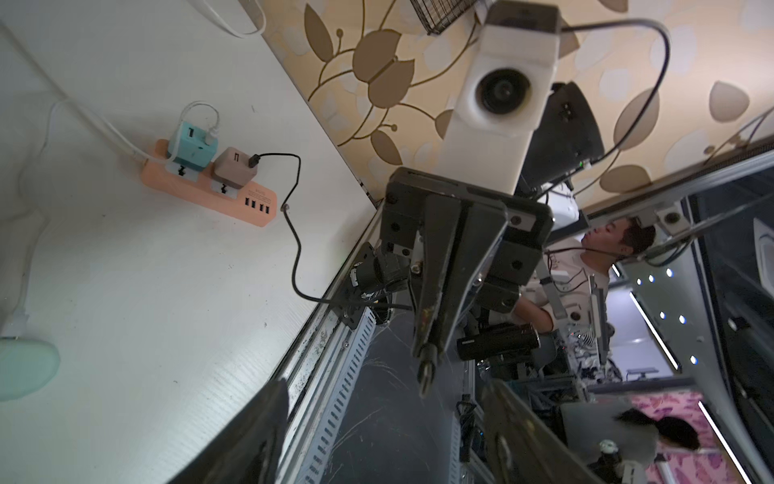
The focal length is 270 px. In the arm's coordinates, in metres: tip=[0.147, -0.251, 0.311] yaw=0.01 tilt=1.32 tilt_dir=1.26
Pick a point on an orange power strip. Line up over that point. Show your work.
Orange power strip: pixel (248, 204)
Spot straight below the gripper: (125, 447)
Error right in the image ≈ 0.000 m
Error up in the image ≈ 0.267 m
Image right, in the arm's axes = (cos(yaw), sin(yaw)) = (cos(0.01), sin(0.01)) = (1.000, 0.010)
Image up, in the arm's axes = (-sin(yaw), cos(yaw)) = (-0.010, 1.000)
Move = error right × image right + error up × image up = 0.000 × (1.000, 0.010) + 0.267 × (-0.010, 1.000) = (-0.003, 0.267) m
New position = tip + move = (0.147, -0.251) + (-0.003, 0.267) = (0.144, 0.016) m
Length of the move = √((-0.003)² + 0.267²) = 0.267 m
Lined up to begin with (within 0.02 m)? 0.267 ≥ 0.02, so no
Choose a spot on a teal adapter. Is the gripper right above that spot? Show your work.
Teal adapter: pixel (194, 157)
Spot straight below the gripper: (125, 447)
Error right in the image ≈ -0.081 m (measured parallel to the ground, though from here the point appears right of the landing spot)
Error up in the image ≈ 0.258 m
Image right, in the arm's axes = (cos(yaw), sin(yaw)) = (cos(0.01), sin(0.01)) = (1.000, 0.010)
Image up, in the arm's axes = (-sin(yaw), cos(yaw)) = (-0.010, 1.000)
Move = error right × image right + error up × image up = -0.081 × (1.000, 0.010) + 0.258 × (-0.010, 1.000) = (-0.084, 0.257) m
New position = tip + move = (0.147, -0.251) + (-0.084, 0.257) = (0.063, 0.006) m
Length of the move = √((-0.084)² + 0.257²) = 0.270 m
Lined up (within 0.02 m)? 0.270 ≥ 0.02, so no
